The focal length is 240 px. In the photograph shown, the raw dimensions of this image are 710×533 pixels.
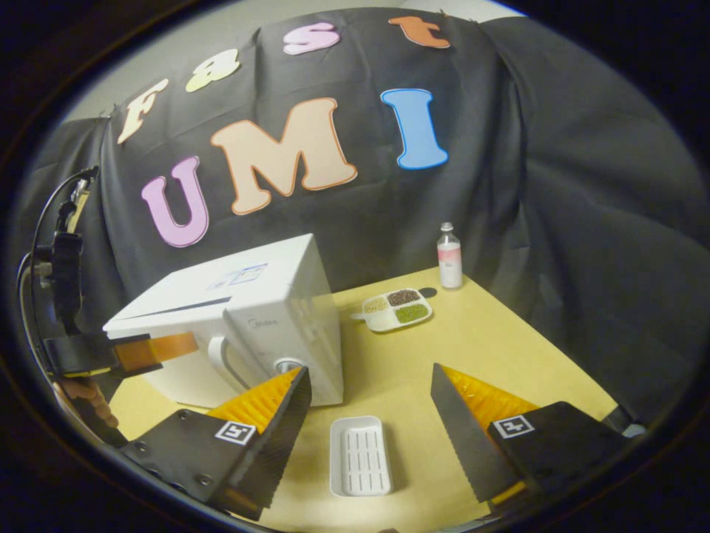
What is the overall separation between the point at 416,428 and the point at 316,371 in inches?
6.86

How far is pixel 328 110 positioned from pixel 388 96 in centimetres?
17.8

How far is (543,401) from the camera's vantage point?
205 mm

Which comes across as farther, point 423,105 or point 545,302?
point 545,302

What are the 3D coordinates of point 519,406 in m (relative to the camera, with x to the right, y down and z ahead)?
(0.075, 0.072, 0.070)

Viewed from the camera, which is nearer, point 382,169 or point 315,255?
point 315,255

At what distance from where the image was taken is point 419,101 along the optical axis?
0.505 m

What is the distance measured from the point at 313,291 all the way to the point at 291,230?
348 mm

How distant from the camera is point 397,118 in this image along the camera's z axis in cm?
53.0

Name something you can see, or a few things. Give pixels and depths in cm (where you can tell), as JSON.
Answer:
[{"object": "table", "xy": [507, 348], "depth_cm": 34.0}, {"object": "small bottle", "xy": [450, 257], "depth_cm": 54.0}, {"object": "microwave", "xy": [262, 296], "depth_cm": 24.3}, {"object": "white ribbed tray", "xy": [358, 456]}]

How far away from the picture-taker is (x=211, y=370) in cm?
26.3

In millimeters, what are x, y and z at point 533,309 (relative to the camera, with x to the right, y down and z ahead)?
(693, 185, 717)

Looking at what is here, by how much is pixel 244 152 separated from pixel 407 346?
68.5 centimetres

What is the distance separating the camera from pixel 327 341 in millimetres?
343

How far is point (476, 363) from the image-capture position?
338 mm

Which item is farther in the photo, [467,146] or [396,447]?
[467,146]

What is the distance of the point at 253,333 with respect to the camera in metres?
0.249

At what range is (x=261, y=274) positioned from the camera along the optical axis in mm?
314
